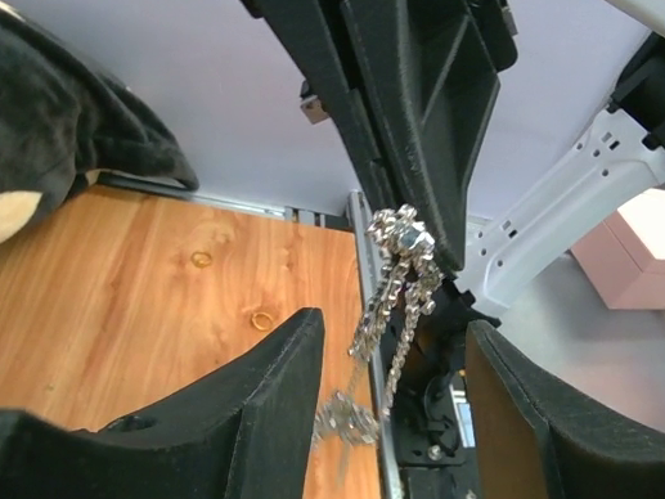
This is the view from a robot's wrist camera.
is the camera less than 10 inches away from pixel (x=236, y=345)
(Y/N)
N.
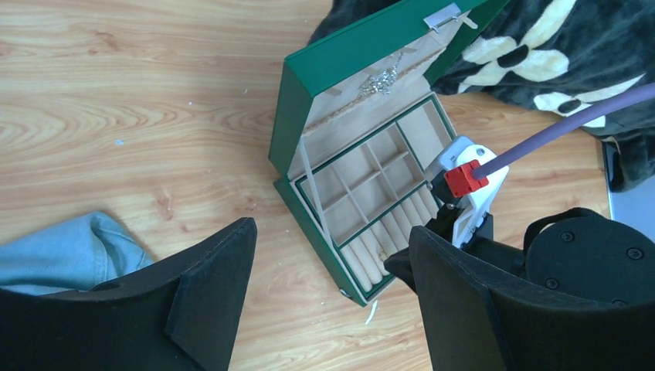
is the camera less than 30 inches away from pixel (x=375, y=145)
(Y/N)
Y.
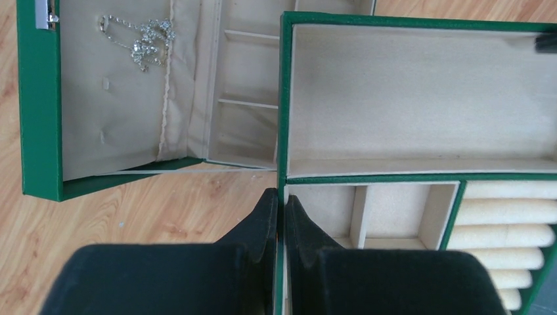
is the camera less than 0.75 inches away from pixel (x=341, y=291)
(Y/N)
N.
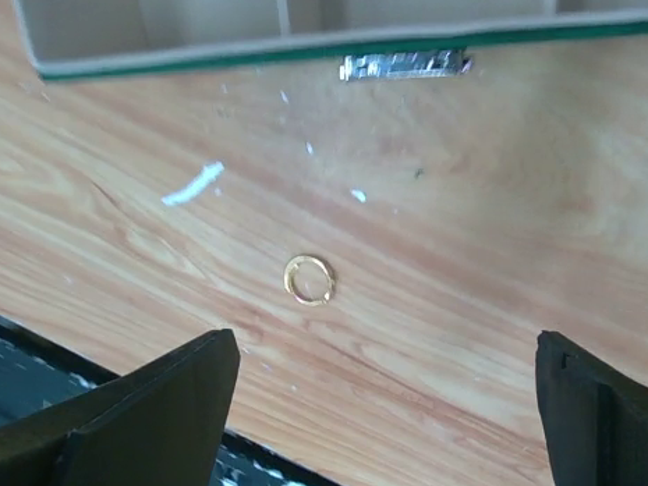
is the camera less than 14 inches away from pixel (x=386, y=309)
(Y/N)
Y.
